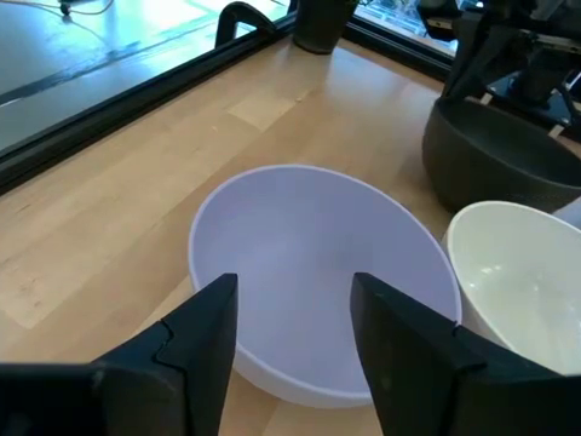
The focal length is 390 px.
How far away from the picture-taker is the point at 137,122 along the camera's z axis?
1.210 feet

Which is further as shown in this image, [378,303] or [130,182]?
[130,182]

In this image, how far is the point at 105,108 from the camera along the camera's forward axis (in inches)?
13.61

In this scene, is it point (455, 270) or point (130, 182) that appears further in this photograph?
point (130, 182)

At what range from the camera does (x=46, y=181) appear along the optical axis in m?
0.291

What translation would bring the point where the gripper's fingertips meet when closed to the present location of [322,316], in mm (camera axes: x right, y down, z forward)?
(21, 49, 168)

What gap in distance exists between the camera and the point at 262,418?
8.65 inches

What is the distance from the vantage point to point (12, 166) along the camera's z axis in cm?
27.2

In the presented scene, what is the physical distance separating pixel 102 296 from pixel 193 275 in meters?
0.098

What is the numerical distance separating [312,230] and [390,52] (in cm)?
48.7

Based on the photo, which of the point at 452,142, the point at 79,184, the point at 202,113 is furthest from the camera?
the point at 202,113

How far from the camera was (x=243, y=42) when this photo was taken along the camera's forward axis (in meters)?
0.525

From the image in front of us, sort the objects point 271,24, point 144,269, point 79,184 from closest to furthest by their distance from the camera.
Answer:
point 144,269
point 79,184
point 271,24

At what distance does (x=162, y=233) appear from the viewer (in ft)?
0.948

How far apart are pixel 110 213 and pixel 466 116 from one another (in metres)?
0.365

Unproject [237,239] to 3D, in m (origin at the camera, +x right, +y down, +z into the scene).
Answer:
(-0.036, 0.014, 0.259)

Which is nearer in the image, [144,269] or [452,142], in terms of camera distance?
[144,269]

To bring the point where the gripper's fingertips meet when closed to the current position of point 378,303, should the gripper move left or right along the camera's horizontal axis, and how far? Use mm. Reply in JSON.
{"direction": "right", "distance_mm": 17}

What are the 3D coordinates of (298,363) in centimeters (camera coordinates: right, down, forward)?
(0.4, 9.1, 24.4)

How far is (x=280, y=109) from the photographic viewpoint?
1.496 ft

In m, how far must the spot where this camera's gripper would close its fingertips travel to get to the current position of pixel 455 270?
0.156

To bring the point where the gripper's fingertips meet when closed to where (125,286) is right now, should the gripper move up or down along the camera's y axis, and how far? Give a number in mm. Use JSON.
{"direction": "down", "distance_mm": 25}

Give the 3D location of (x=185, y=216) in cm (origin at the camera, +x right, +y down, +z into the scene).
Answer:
(-8.4, -0.1, 30.7)

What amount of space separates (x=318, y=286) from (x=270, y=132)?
7.74 inches

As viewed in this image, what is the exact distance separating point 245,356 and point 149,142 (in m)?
0.255

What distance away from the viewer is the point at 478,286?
0.309 m

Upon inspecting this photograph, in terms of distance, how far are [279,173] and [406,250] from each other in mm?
96
